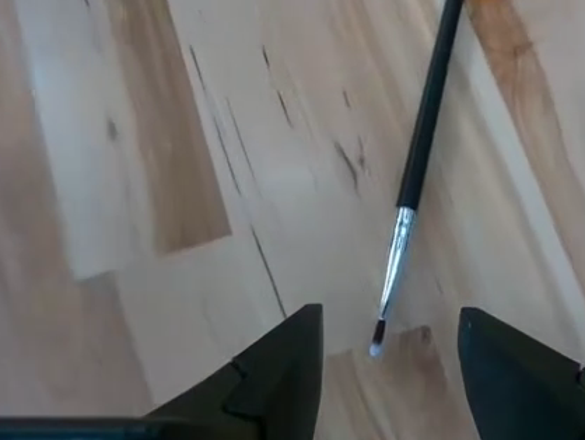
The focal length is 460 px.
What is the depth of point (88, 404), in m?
0.117
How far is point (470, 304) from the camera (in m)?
0.124
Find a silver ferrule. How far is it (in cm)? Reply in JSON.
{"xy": [406, 217], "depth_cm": 12.6}
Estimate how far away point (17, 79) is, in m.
0.132
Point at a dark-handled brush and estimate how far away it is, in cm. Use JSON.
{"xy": [434, 90], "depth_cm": 13.3}
